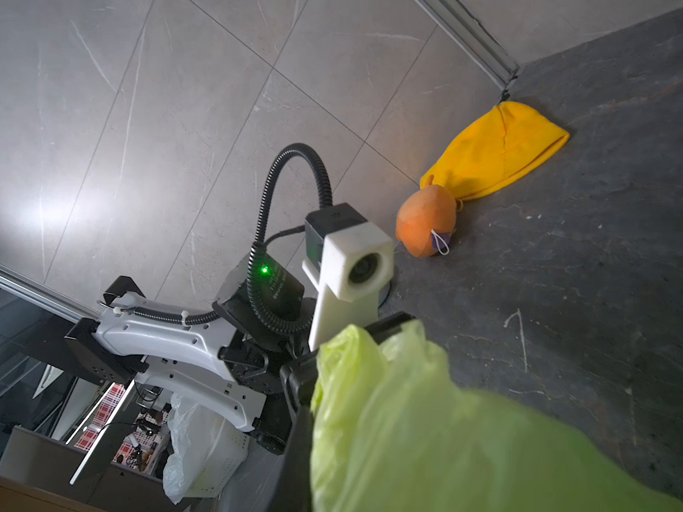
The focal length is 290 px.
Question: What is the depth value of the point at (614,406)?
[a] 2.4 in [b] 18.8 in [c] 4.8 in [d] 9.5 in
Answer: d

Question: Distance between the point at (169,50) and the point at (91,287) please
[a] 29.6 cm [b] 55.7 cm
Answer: b

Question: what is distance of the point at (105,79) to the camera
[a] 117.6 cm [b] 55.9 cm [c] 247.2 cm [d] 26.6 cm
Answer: b

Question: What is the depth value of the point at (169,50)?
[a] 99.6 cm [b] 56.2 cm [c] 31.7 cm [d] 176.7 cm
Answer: b

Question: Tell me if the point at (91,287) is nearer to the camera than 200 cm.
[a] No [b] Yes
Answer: b

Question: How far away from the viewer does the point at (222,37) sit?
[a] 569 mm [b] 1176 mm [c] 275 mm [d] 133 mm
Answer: a

